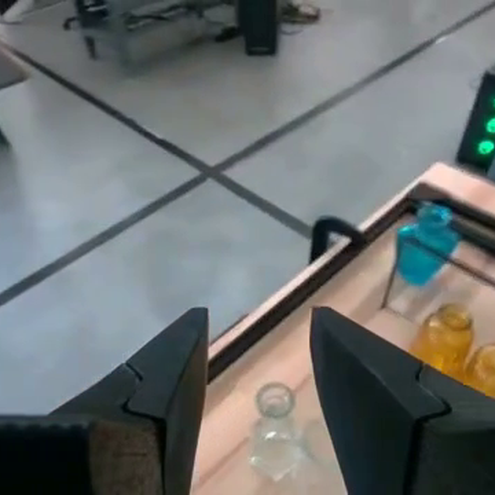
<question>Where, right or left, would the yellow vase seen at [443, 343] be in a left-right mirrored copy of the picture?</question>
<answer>left</answer>
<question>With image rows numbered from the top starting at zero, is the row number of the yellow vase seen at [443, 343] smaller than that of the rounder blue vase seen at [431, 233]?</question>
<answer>no</answer>
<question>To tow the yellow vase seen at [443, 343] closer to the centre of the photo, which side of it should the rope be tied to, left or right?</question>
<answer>left</answer>
